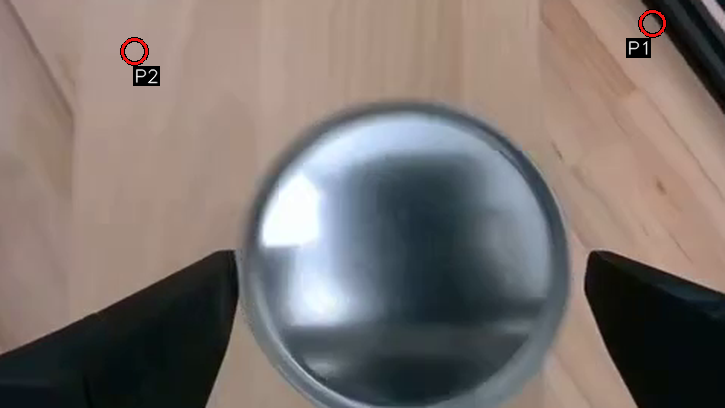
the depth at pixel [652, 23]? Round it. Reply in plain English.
Pixel [652, 23] is at a depth of 33 centimetres.
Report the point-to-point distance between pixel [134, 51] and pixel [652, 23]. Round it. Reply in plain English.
The distance from pixel [134, 51] to pixel [652, 23] is 33 centimetres.
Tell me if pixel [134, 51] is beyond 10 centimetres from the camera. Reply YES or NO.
YES
